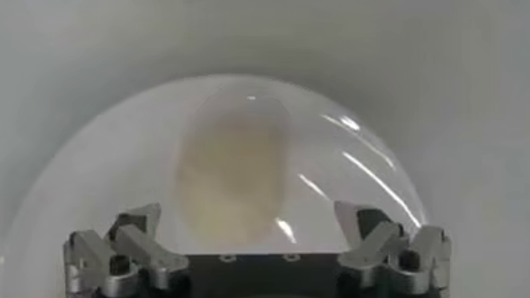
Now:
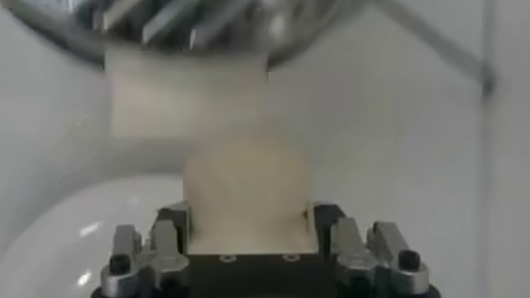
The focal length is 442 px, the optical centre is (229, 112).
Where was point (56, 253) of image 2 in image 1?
[100, 183]
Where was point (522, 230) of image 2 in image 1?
out of view
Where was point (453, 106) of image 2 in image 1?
out of view
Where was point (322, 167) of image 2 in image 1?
[423, 67]
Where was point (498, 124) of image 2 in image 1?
out of view
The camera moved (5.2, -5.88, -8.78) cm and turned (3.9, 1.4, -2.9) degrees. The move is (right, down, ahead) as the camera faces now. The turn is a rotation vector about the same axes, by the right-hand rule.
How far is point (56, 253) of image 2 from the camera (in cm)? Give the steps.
Same point in image 1: (100, 183)
Lens distortion: small
Without the rotation = (100, 183) rotated by (-3.9, -1.4, 2.9) degrees = (82, 208)
Parallax in y = 208 - 253 = -45 px
Pixels from centre = 208 - 112 = 96 px
Depth = (focal length * move down - pixels from centre * move ahead) / parallax = (442 * (-5.88) - 96 * (-8.78)) / (-45) = (-2598.96 - (-842.88)) / (-45) = -1756.08 / (-45) = 39.0 cm
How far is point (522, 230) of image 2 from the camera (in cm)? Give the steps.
Same point in image 1: out of view, so can't triangulate
Estimated depth: about 45.6 cm
